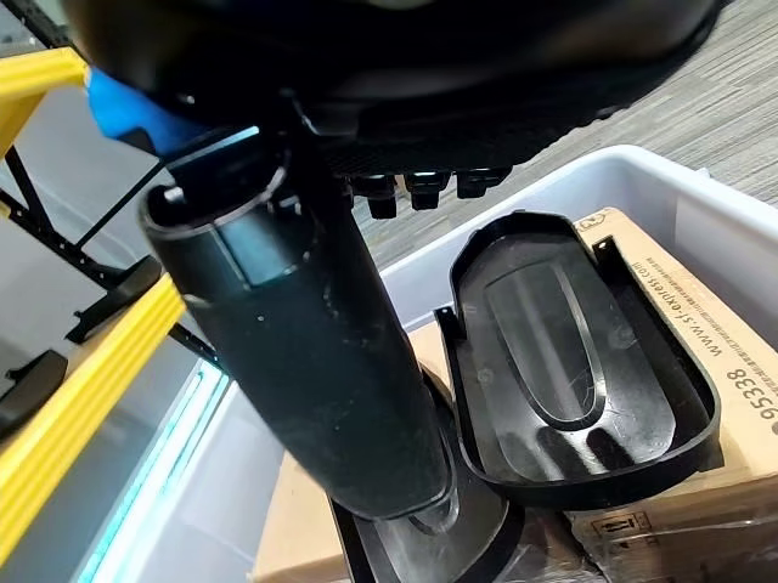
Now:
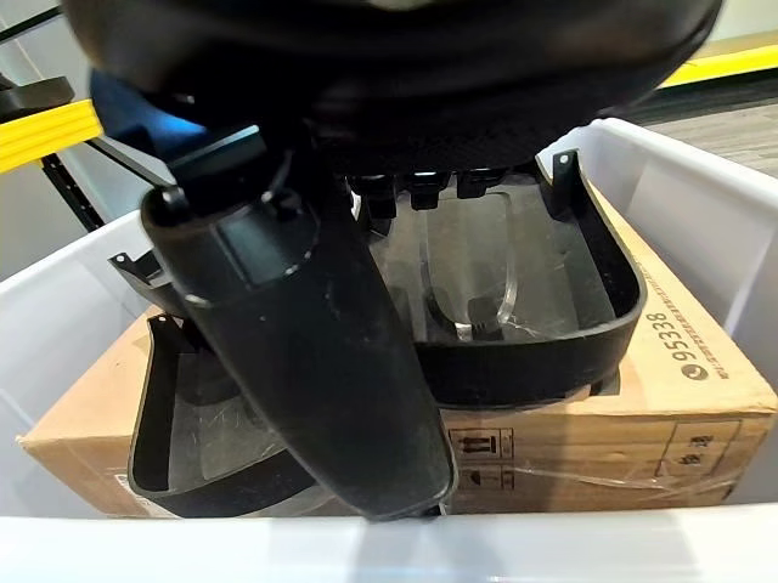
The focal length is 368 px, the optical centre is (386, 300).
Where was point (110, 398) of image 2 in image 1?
[301, 527]
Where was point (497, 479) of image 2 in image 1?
[642, 541]
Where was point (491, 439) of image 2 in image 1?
[628, 520]
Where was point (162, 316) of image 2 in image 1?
hidden
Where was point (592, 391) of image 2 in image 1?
[700, 469]
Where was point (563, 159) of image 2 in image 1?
[602, 246]
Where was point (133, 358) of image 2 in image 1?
[302, 485]
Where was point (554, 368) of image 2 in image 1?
[665, 473]
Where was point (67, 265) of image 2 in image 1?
[225, 420]
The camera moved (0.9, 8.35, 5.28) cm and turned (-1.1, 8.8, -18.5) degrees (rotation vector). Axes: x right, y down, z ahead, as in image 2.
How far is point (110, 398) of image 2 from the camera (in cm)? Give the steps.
In image 1: (301, 527)
Lens distortion: small
Without the rotation = (301, 527) rotated by (1.1, -8.8, 18.5) degrees = (169, 482)
Parallax in y = 482 - 398 = 84 px
Pixels from centre = 482 - 300 = 182 px
Depth = (focal length * move down - pixels from centre * move ahead) / parallax = (368 * 8.35 - 182 * 5.28) / 84 = (3072.8 - 960.96) / 84 = 2111.84 / 84 = 25.1 cm
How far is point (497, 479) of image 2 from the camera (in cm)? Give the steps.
In image 1: (642, 541)
Lens distortion: small
Without the rotation = (642, 541) rotated by (1.1, -8.8, 18.5) degrees = (486, 569)
Parallax in y = 569 - 479 = 90 px
Pixels from centre = 569 - 300 = 269 px
Depth = (focal length * move down - pixels from centre * move ahead) / parallax = (368 * 8.35 - 269 * 5.28) / 90 = (3072.8 - 1420.32) / 90 = 1652.48 / 90 = 18.4 cm
